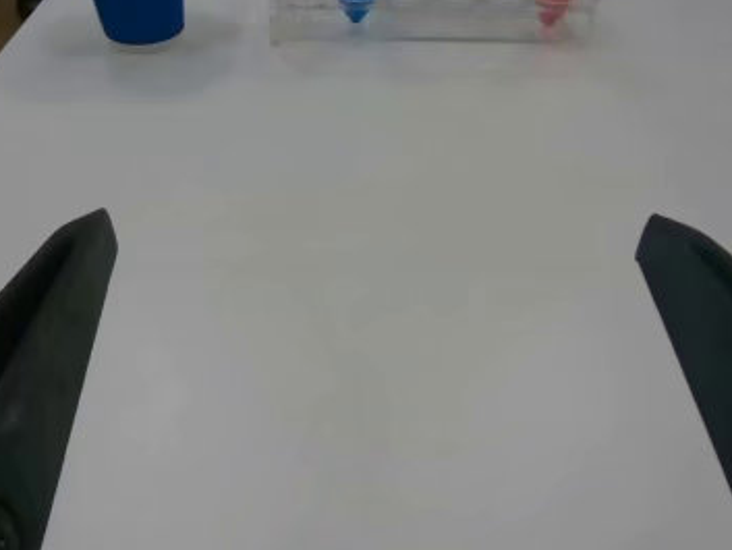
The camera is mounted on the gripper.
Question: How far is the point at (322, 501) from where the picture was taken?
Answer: 0.238 meters

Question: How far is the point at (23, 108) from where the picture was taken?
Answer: 0.411 meters

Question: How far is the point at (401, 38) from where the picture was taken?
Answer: 0.503 meters

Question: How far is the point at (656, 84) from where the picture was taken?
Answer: 0.470 meters

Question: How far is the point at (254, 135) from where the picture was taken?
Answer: 0.402 meters

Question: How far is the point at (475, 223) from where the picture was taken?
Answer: 0.353 meters

